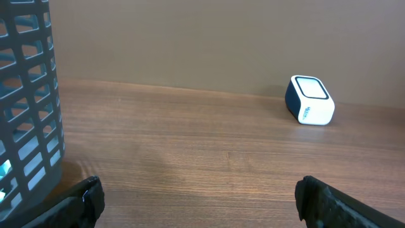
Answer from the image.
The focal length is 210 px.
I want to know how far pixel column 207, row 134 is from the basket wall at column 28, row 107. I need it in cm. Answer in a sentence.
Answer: The 3D distance between pixel column 207, row 134 and the basket wall at column 28, row 107 comes to 29.5 cm.
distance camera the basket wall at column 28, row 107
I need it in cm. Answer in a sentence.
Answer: The range from the camera to the basket wall at column 28, row 107 is 20.2 cm.
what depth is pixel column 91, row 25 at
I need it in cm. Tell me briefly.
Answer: Pixel column 91, row 25 sits 53.0 cm from the camera.
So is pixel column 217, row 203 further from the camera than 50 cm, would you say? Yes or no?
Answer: no
